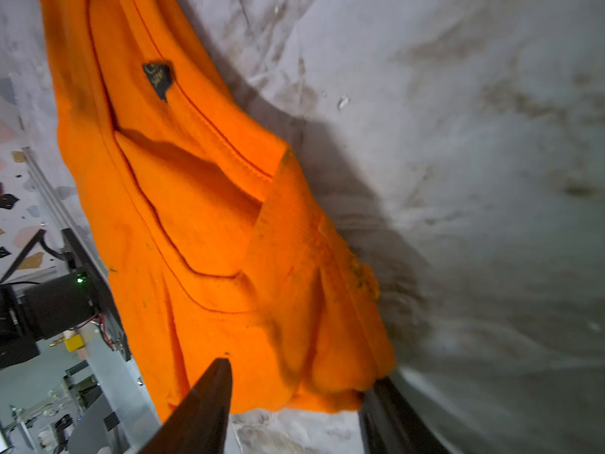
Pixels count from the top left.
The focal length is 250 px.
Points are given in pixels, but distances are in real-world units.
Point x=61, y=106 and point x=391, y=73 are 225 mm apart.
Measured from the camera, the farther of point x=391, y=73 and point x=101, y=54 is point x=101, y=54.
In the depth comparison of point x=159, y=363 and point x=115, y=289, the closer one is point x=159, y=363.
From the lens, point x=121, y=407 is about 524 mm away.
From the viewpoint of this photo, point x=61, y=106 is 173 mm away.
